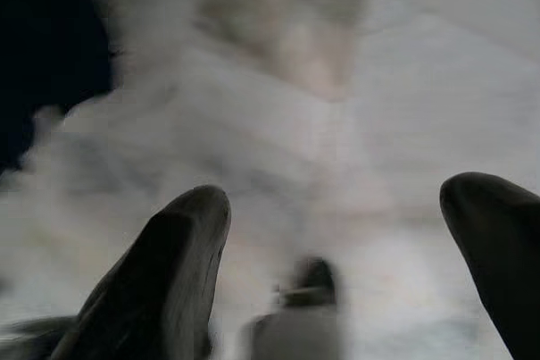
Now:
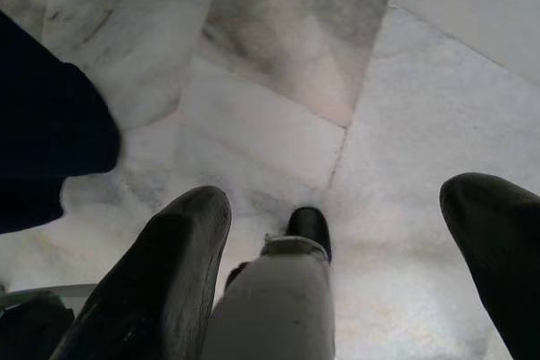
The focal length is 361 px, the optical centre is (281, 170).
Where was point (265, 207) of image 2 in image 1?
[262, 184]
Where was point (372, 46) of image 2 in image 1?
[356, 24]
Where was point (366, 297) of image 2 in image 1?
[364, 265]
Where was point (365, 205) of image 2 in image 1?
[358, 176]
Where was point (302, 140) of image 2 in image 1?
[294, 117]
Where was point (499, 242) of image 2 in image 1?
on the gripper
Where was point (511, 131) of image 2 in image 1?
[495, 96]
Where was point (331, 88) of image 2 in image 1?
[320, 67]
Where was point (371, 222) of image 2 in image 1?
[365, 192]
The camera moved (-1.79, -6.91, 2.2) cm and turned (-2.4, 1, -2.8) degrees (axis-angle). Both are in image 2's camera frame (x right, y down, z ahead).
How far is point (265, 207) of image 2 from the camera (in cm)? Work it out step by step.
Same point in image 1: (262, 184)
Lens distortion: small
Without the rotation = (262, 184) rotated by (2.4, -1, 2.8) degrees = (255, 168)
Parallax in y = 168 - 207 = -39 px
Pixels from centre = 168 - 170 = -2 px
Depth = (focal length * move down - pixels from centre * move ahead) / parallax = (361 * (-6.91) - (-2) * 2.2) / (-39) = (-2494.51 - (-4.4)) / (-39) = -2490.11 / (-39) = 63.8 cm
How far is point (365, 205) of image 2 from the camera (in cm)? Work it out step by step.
Same point in image 1: (358, 176)
Lens distortion: small
Without the rotation = (358, 176) rotated by (2.4, -1, 2.8) degrees = (351, 164)
Parallax in y = 164 - 205 = -41 px
Pixels from centre = 164 - 170 = -6 px
Depth = (focal length * move down - pixels from centre * move ahead) / parallax = (361 * (-6.91) - (-6) * 2.2) / (-41) = (-2494.51 - (-13.2)) / (-41) = -2481.31 / (-41) = 60.5 cm
